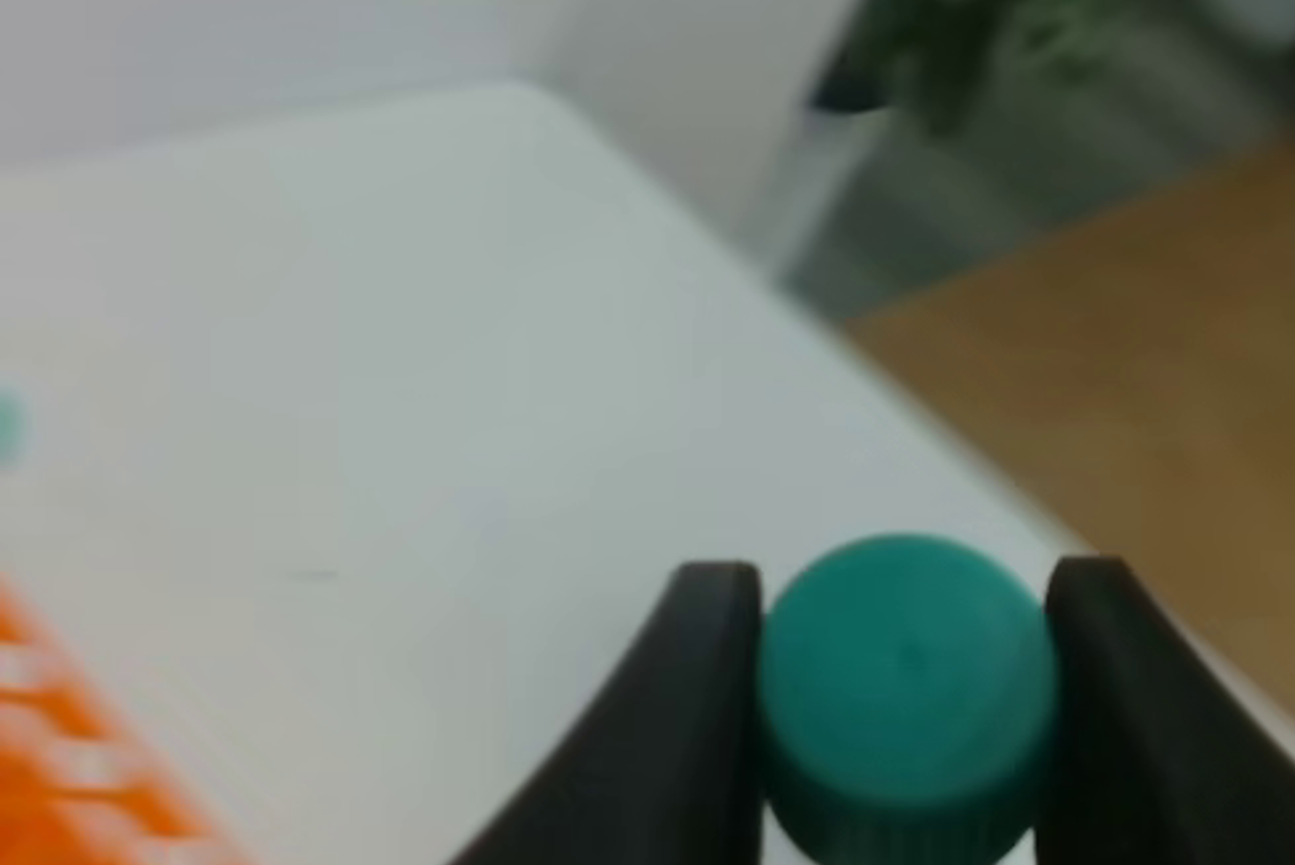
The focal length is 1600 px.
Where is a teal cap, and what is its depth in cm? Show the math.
Location: (907, 659)
Endpoints: (762, 714), (1055, 714)
Apparent span = 1055 - 762 = 293 px
Actual span: about 1.8 cm
Distance = focal length * actual span / apparent span = 1600 * 1.8 / 293 = 9.8 cm
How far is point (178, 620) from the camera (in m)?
0.523
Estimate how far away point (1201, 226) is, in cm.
288.8
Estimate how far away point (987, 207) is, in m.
2.577
